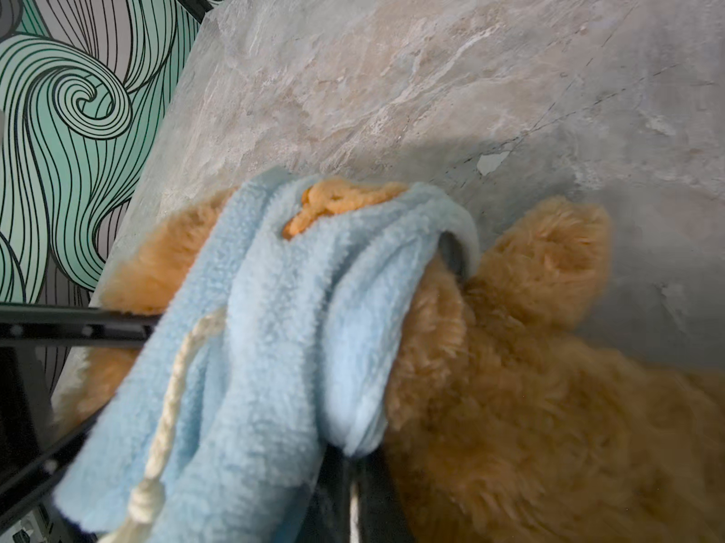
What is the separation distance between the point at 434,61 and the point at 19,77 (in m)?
0.573

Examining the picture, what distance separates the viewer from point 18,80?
0.413 meters

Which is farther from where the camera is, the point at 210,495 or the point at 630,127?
the point at 630,127

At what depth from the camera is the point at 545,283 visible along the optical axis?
0.358 feet

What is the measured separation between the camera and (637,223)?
16.4 cm

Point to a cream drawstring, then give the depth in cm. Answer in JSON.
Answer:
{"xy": [166, 426], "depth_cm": 7.2}

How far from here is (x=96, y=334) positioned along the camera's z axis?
3.63 inches

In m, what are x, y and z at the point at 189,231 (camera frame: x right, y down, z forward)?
(-0.056, -0.012, 0.098)

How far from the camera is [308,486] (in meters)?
0.070

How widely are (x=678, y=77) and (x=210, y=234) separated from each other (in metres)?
0.251

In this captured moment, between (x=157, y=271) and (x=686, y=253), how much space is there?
22.8 cm

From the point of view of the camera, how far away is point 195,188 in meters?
0.401

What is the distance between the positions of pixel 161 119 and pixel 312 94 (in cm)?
41.2

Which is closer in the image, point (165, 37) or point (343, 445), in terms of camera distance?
point (343, 445)

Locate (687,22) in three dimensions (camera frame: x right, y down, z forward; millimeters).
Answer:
(184, -133, 176)

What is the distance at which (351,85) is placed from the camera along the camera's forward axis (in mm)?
303

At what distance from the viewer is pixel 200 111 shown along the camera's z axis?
457 millimetres

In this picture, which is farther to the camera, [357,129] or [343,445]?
[357,129]
